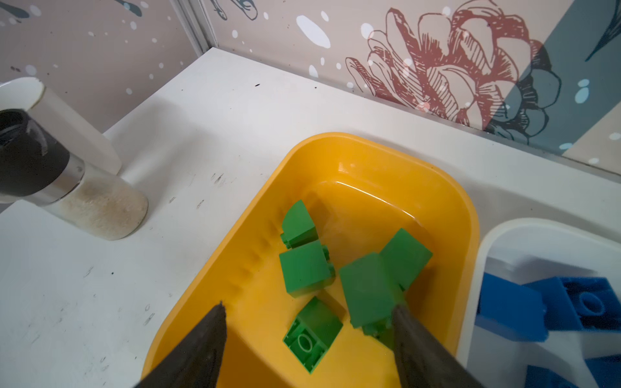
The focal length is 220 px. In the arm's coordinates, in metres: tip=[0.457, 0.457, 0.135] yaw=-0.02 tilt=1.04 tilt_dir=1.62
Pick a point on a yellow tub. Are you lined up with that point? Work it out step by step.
Yellow tub: pixel (386, 201)
Spot straight below the gripper: (320, 324)
Gap right in the picture ≈ 0.074 m
Gap up in the picture ≈ 0.107 m
Picture right, in the arm's axes = (cos(yaw), sin(yaw)) = (cos(-0.02), sin(-0.02)) = (1.000, -0.020)
Picture up, in the arm's axes = (-sin(yaw), cos(yaw)) = (0.020, 1.000)
Move = gap right × picture right + gap up × picture up = 0.074 × (1.000, -0.020) + 0.107 × (0.020, 1.000) = (0.076, 0.106) m
New position = tip + move = (0.457, 0.457) + (0.076, 0.106) = (0.533, 0.563) m
Distance to move = √(0.076² + 0.106²) = 0.130 m
Lined up (within 0.02 m)? 0.130 ≥ 0.02, so no
